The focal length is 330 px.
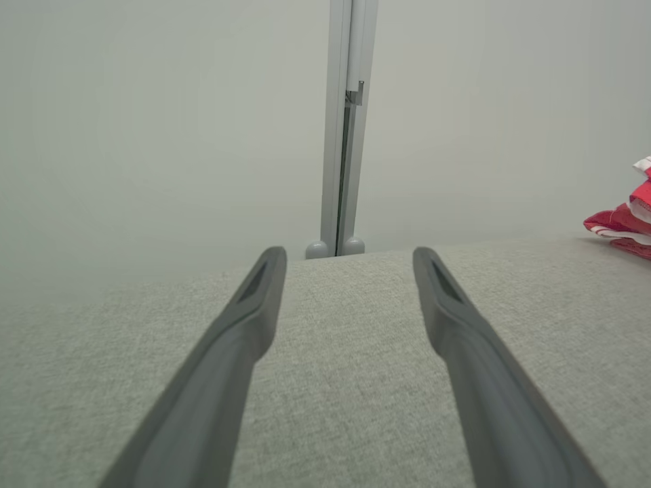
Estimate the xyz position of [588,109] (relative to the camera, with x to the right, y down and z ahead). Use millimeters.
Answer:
(545, -280, 617)

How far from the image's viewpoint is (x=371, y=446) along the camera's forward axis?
134 millimetres

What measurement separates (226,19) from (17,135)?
0.972 feet

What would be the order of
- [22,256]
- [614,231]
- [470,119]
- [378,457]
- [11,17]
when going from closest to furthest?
[378,457] < [614,231] < [11,17] < [22,256] < [470,119]

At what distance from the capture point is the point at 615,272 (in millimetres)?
264

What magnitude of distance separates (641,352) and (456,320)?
7.44 inches

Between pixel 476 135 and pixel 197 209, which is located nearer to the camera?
pixel 197 209

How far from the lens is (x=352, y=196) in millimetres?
583

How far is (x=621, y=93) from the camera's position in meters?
0.619

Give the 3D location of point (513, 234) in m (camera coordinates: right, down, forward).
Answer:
(0.433, -0.021, 0.724)

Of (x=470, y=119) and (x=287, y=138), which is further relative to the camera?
(x=470, y=119)

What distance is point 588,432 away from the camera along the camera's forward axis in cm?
13.3

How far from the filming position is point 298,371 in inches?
6.80

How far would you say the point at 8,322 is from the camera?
22.5 cm

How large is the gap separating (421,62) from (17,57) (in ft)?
1.713

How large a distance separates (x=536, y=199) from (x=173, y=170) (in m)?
0.718

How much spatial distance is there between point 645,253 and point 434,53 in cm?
40.2

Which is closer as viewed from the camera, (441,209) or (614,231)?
(614,231)

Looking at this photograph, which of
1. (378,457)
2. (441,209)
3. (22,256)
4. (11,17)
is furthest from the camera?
(441,209)

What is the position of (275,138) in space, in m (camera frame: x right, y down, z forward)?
(-0.074, -0.159, 0.503)

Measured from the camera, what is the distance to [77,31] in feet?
1.285

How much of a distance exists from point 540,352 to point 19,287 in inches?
25.88

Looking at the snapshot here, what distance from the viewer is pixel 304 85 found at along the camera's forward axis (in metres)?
0.477
